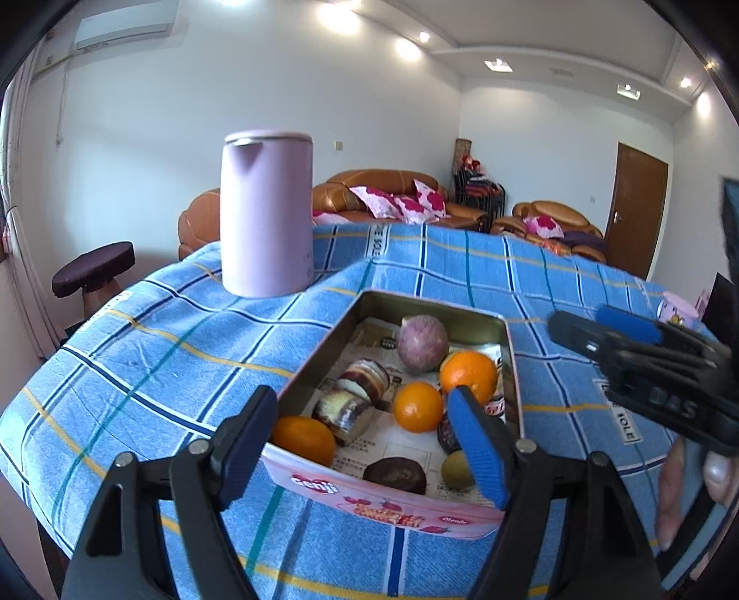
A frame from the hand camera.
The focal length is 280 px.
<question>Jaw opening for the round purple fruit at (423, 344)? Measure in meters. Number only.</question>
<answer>0.045</answer>
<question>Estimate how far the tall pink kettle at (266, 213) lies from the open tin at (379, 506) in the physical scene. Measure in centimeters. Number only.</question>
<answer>31.5</answer>
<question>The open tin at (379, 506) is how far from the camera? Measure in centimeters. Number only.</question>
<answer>12.0</answer>
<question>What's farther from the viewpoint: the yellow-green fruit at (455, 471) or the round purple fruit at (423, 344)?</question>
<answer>round purple fruit</answer>
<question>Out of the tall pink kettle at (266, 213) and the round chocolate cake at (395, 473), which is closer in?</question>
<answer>round chocolate cake</answer>
